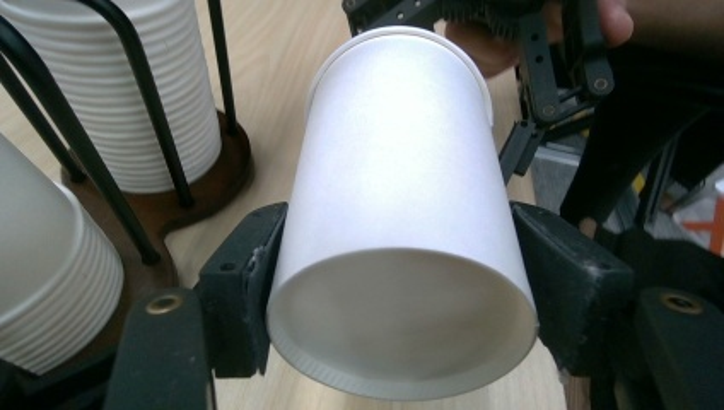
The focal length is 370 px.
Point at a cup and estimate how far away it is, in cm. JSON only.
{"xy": [402, 248], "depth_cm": 6.0}
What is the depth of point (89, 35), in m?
0.14
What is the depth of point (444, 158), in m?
0.07
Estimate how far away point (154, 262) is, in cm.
18.5
